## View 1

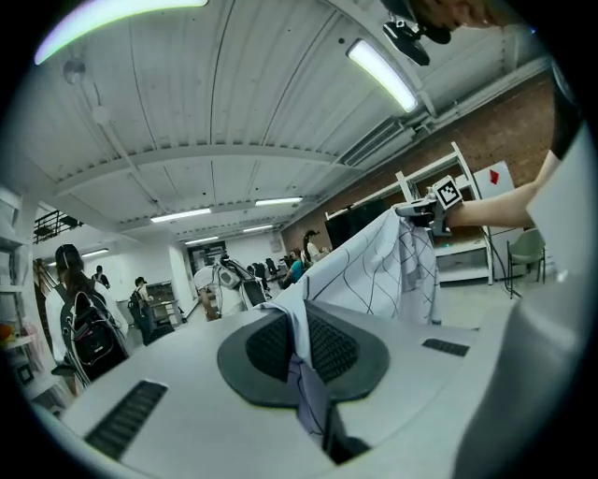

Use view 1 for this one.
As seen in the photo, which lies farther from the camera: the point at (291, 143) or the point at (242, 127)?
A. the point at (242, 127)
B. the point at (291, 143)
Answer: B
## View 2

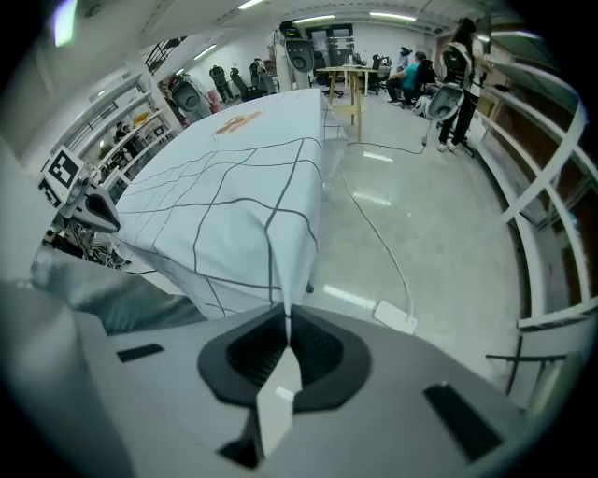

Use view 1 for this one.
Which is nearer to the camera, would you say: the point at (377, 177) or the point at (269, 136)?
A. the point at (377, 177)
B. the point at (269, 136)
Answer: B
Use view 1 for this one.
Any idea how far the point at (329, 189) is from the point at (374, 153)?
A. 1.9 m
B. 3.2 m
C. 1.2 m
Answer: A
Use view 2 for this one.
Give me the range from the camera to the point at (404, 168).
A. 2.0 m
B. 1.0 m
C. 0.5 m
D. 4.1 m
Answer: B
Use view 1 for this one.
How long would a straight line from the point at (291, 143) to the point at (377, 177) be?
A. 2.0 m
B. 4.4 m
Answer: A
